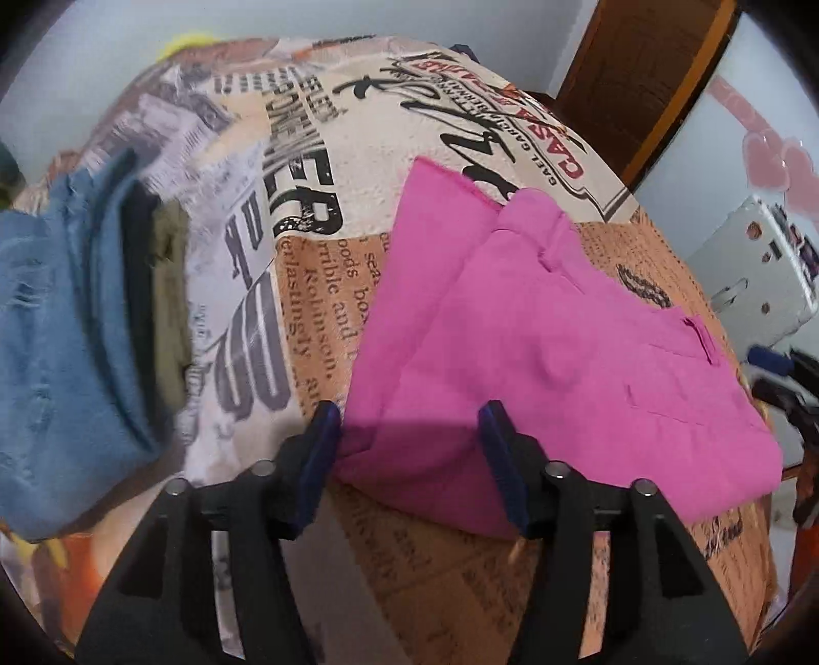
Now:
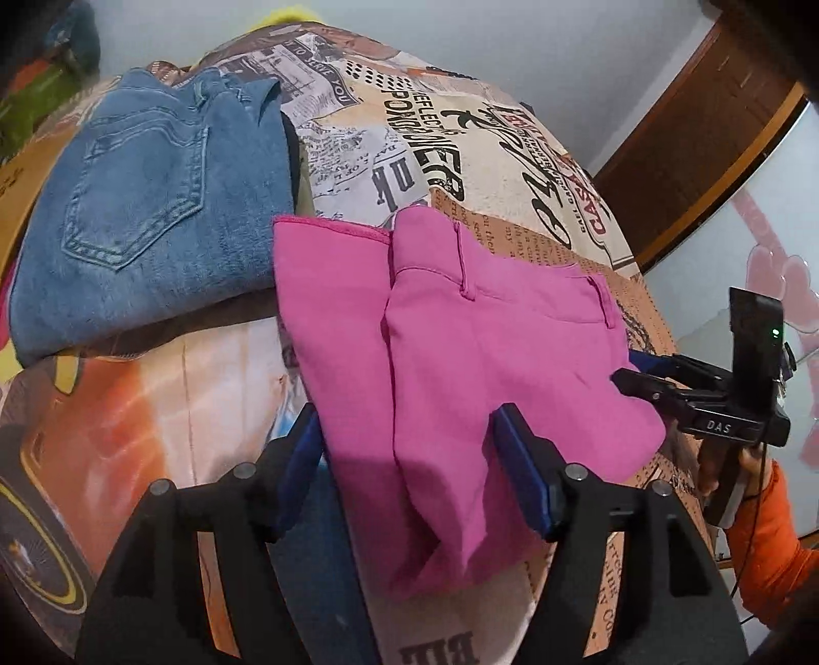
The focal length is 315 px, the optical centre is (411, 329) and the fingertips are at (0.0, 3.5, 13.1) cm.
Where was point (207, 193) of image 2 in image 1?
[53, 381]
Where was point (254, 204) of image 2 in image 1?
[82, 387]
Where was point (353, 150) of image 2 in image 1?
[222, 192]
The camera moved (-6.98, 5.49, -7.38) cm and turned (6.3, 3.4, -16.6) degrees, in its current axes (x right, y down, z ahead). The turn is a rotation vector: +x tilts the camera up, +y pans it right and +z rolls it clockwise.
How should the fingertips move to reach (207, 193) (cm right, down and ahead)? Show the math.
In image 1: (53, 381)
Lens distortion: too large to triangulate
Depth ≈ 13.5 cm
Right of the camera ≈ -11.3 cm
Down from the camera ≈ -7.5 cm
Offset = (right, down, depth) - fingertips = (-11.3, -7.5, 13.5) - (0.0, 3.5, 13.1) = (-11.3, -11.0, 0.4) cm
Between the fingers? no
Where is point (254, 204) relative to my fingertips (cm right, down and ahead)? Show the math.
In image 1: (82, 387)
Lens distortion: too large to triangulate
Depth ≈ 14.3 cm
Right of the camera ≈ -8.4 cm
Down from the camera ≈ -6.7 cm
Offset = (right, down, depth) - fingertips = (-8.4, -6.7, 14.3) - (0.0, 3.5, 13.1) = (-8.4, -10.2, 1.2) cm
Between the fingers? no
